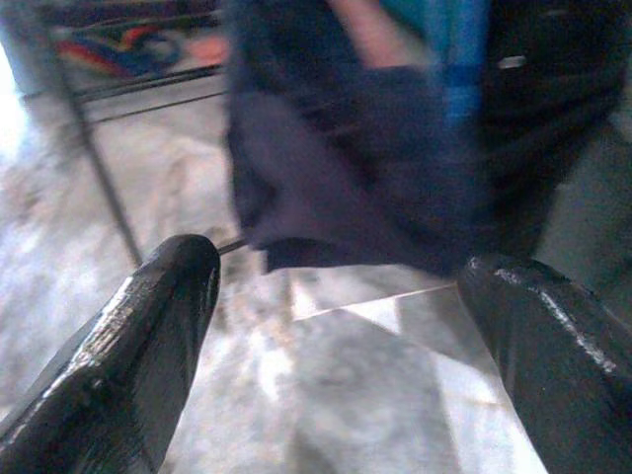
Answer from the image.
Input: Please determine how far apart the surface at x=434, y=374 and the surface at x=22, y=293 are. Tell me briefly.
Output: Looks like 88.6cm.
Input: Depth estimate for the surface at x=539, y=303, please. Answer in a sentence.
Output: I'd say 7.1cm.
Input: How far is the surface at x=202, y=410 from where the picture was taken? Tell me briefly.
Output: Close to 74.8cm.
Input: How far does the surface at x=267, y=291 lie from the point of view of this shot? Tell me briefly.
Output: Approximately 90.7cm.
Input: Are the camera and the surface at x=434, y=374 separated by more than 30cm?
Output: Yes
Input: I need to know: is the surface at x=184, y=323 over 4.9cm from the camera?
Output: Yes
